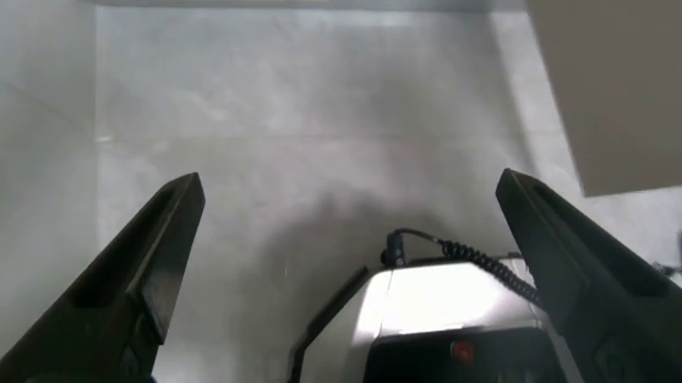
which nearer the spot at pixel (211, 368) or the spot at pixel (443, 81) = the spot at pixel (211, 368)
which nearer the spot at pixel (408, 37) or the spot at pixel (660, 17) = the spot at pixel (660, 17)
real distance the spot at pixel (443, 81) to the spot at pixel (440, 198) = 10 in
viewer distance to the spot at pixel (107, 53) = 29 in
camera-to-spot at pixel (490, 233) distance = 32 in
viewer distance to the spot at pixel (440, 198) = 32 in
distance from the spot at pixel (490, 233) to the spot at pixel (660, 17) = 17 in
